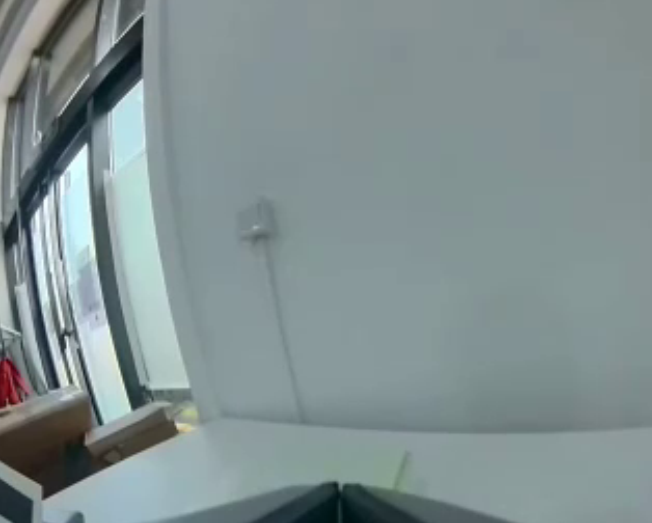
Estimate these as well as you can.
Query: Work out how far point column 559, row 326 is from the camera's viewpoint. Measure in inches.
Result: Estimated at 17.9 in.
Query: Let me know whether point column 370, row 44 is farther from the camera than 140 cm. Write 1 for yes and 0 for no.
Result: 0
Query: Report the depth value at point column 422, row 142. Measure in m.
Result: 0.586 m or so.
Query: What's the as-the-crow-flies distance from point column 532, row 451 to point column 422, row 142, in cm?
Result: Around 57.2 cm, point to point.
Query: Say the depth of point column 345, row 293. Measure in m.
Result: About 0.650 m from the camera.
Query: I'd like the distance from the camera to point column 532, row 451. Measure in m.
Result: 0.354 m, roughly.
